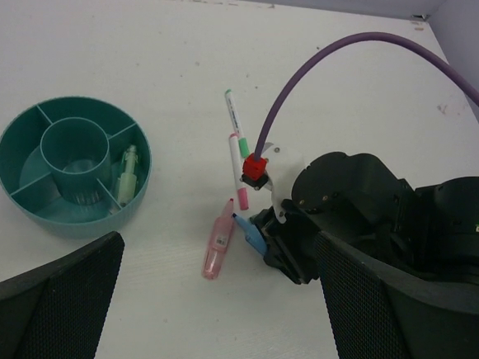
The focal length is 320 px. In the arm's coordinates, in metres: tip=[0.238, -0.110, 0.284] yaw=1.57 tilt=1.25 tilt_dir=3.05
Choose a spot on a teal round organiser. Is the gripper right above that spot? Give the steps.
Teal round organiser: pixel (13, 159)
Going straight down, the gripper lands at: (160, 303)
Gap right in the image ≈ -0.176 m
Gap up in the image ≈ 0.141 m
Image right, in the arm's axes = (cos(yaw), sin(yaw)) = (cos(1.57), sin(1.57)) = (0.001, 1.000)
Image up, in the arm's axes = (-sin(yaw), cos(yaw)) = (-1.000, 0.001)
Move = gap right × image right + gap up × image up = -0.176 × (0.001, 1.000) + 0.141 × (-1.000, 0.001) = (-0.141, -0.176) m
New position = tip + move = (0.238, -0.110) + (-0.141, -0.176) = (0.097, -0.286) m
Length of the move = √((-0.141)² + (-0.176)²) = 0.226 m
Lined up (within 0.02 m)? 0.226 ≥ 0.02, so no
